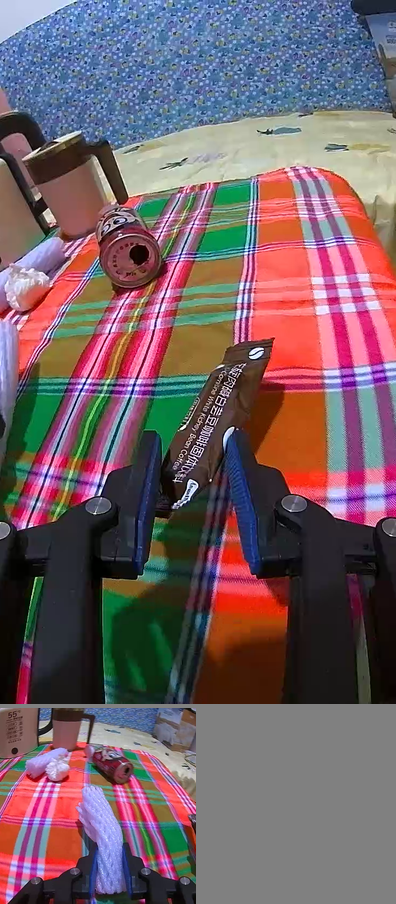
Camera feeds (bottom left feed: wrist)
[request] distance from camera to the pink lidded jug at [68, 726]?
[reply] 0.289 meters.
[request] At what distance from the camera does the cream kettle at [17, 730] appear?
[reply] 0.253 meters.
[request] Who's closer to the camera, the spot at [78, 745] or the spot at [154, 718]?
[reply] The spot at [78, 745].
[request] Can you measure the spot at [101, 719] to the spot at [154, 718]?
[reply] 0.626 meters.
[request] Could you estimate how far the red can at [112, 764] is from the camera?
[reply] 0.233 meters.
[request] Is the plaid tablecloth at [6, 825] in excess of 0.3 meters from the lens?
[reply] No.
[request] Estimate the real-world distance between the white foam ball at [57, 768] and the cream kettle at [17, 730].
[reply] 0.207 meters.
